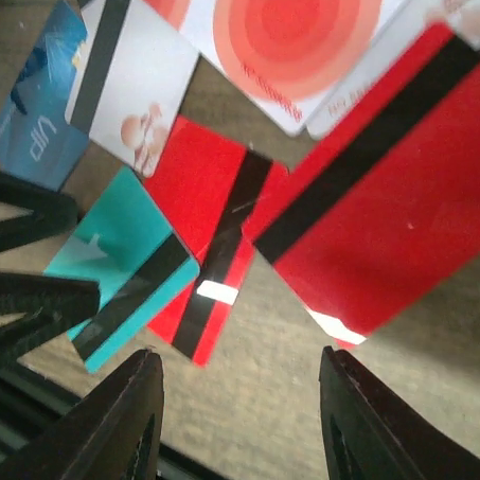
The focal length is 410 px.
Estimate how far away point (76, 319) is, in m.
0.149
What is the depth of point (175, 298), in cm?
16.4
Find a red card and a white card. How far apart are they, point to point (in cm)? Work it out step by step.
Red card: pixel (449, 154), depth: about 11.2 cm
White card: pixel (131, 82), depth: about 15.9 cm
Difference across the image: about 10.5 cm
Depth difference = 15.9 - 11.2 = 4.7 cm
Straight-line distance = sqrt(difference across the image^2 + depth difference^2) = sqrt(10.5^2 + 4.7^2) = 11.5 cm
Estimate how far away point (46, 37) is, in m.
0.181
